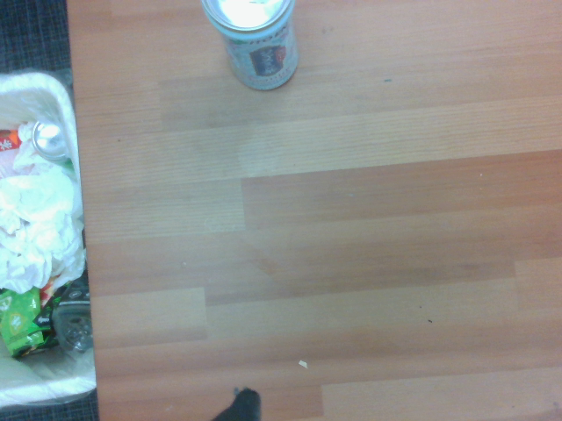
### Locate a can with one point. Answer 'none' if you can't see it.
x=254, y=42

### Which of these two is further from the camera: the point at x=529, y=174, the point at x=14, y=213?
the point at x=14, y=213

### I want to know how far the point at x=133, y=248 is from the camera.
421 mm

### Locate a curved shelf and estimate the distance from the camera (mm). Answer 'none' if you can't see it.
none

